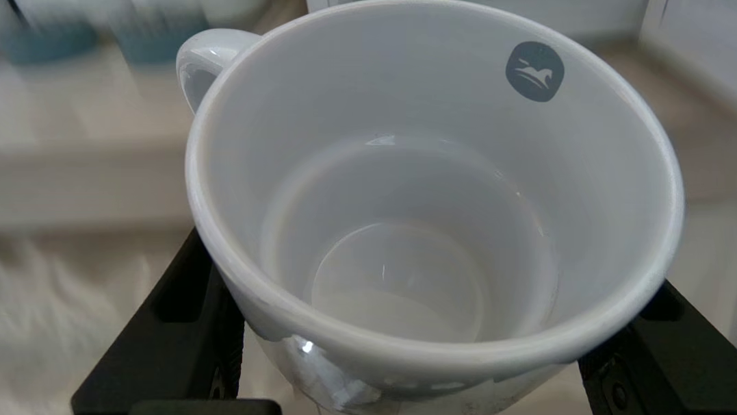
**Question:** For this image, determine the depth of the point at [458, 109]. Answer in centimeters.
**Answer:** 13.2 centimeters

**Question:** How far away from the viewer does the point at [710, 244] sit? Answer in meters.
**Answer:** 0.584 meters

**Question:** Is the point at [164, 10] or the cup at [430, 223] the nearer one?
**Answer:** the cup at [430, 223]

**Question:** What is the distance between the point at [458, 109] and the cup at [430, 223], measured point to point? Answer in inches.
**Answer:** 1.6 inches

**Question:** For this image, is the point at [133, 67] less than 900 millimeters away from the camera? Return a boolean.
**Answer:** true

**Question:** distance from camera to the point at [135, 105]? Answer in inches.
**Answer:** 19.0 inches

